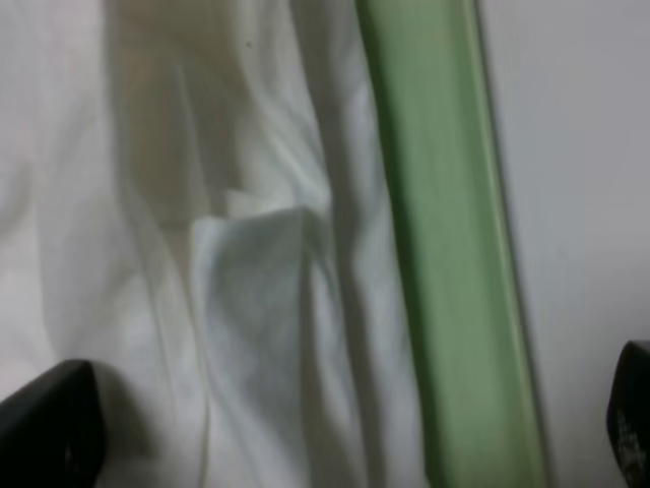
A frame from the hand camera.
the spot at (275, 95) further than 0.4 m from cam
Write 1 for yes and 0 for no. 0
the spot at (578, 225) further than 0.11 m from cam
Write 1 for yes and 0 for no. 1
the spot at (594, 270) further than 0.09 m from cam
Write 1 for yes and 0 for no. 1
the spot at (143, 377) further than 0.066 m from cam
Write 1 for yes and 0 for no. 1
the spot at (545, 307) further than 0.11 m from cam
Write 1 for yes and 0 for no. 1
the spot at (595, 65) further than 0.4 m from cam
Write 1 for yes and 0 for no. 0
